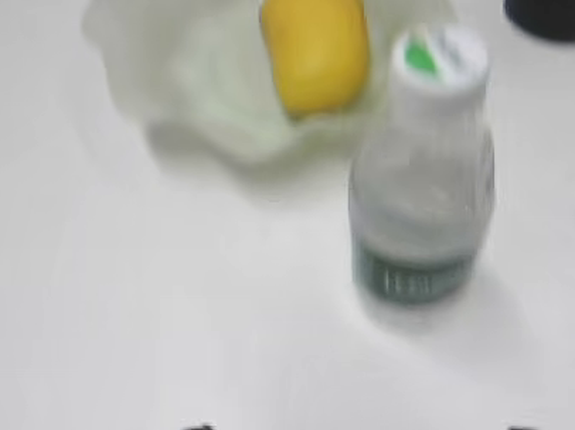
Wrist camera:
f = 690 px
The true width of the bottle at (425,190) is 5 centimeters.
The range from the camera to the bottle at (425,190) is 25 centimeters.
